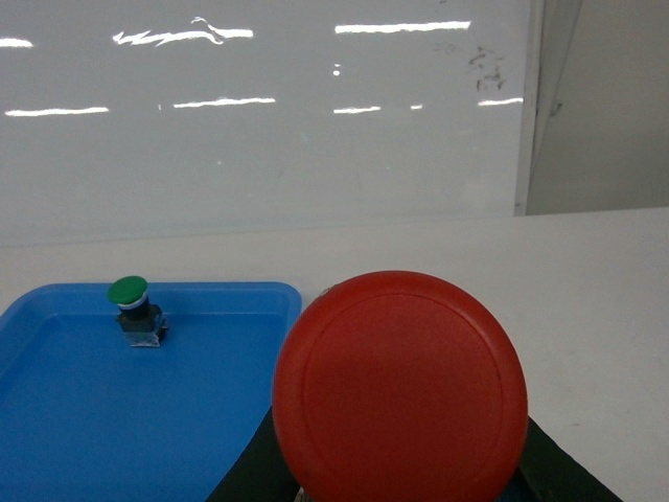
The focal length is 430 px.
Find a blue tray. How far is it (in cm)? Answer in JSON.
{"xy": [108, 420], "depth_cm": 38.2}
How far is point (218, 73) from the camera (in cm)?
55.3
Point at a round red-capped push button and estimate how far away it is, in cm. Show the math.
Pixel: (400, 397)
Edge pixels: (274, 386), (524, 386)
Span in the image = 524 - 274 = 250 px
Actual span ≈ 3.8 cm
Distance = focal length * actual span / span in the image = 430 * 3.8 / 250 = 6.5 cm
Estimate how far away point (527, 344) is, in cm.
45.1
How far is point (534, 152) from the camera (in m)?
0.63
